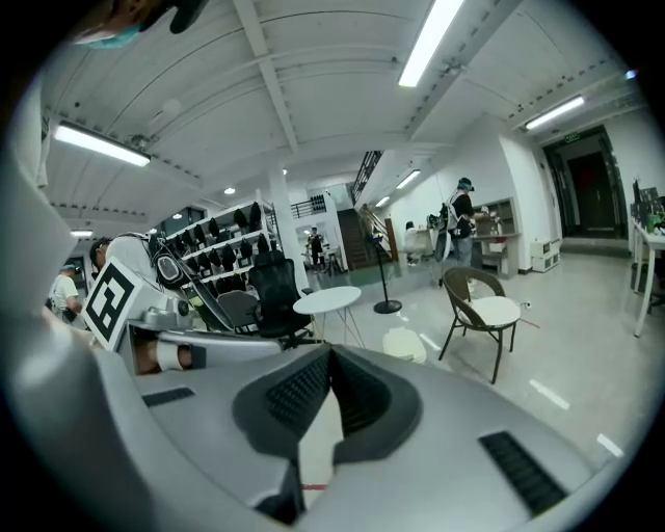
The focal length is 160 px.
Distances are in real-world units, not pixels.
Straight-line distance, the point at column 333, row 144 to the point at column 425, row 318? 2.99 meters
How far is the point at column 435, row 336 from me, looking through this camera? 1.29 meters
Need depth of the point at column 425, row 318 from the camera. 1.65 meters
